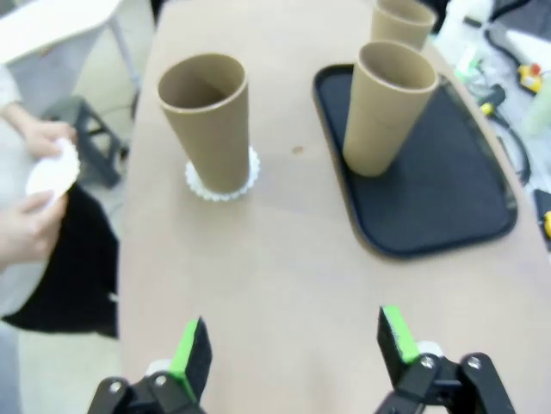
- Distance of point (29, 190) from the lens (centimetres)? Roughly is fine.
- about 34 centimetres
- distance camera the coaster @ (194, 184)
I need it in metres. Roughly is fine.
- about 0.40 metres
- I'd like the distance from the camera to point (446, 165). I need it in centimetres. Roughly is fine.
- about 41 centimetres
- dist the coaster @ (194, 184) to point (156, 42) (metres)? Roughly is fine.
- about 0.39 metres
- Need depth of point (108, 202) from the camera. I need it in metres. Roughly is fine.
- about 1.39 metres
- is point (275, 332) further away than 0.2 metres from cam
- yes
